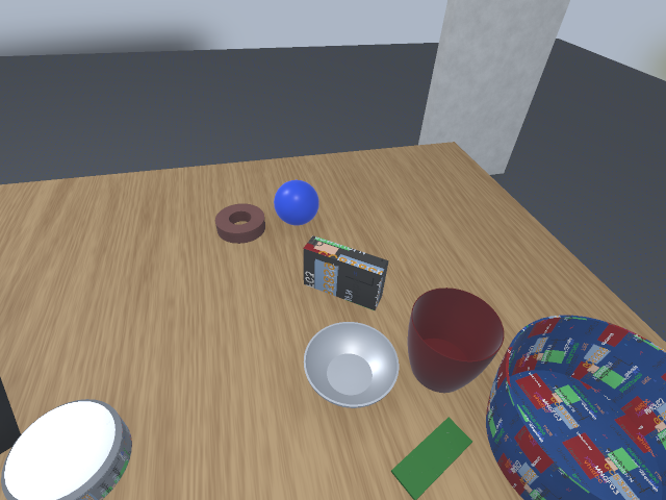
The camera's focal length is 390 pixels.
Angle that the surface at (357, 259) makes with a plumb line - 89°
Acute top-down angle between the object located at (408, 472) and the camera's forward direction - 50°
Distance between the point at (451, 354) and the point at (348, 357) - 11.2 cm
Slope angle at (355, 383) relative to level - 0°
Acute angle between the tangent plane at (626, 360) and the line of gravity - 5°
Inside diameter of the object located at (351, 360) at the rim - 9.1 cm
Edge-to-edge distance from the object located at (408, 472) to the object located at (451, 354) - 2.4 cm
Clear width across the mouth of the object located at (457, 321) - 8.3 cm
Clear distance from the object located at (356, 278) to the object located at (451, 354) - 5.4 cm
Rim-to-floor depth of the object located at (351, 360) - 2.5 cm
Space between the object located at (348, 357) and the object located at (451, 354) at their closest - 1.2 cm
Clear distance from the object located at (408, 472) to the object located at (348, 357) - 5.0 cm
